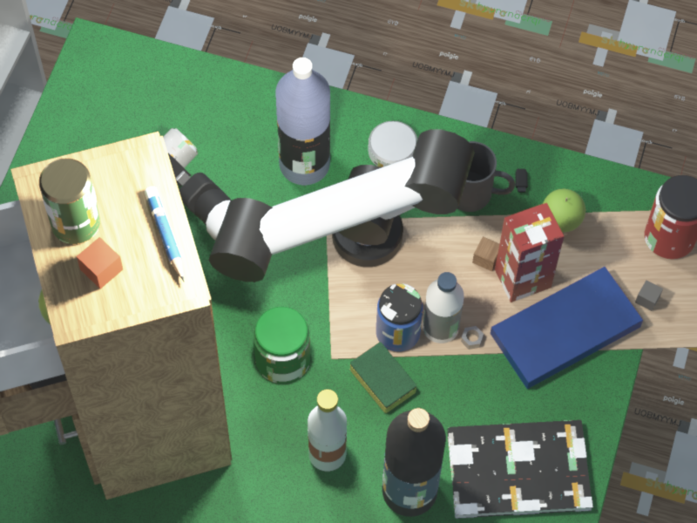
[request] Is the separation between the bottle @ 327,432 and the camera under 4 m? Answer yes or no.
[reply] Yes.
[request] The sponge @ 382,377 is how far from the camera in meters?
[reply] 2.97 m.
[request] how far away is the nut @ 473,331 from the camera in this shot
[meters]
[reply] 3.03 m.
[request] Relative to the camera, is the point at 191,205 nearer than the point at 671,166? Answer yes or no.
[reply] Yes.
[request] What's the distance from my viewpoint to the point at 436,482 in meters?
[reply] 2.81 m.
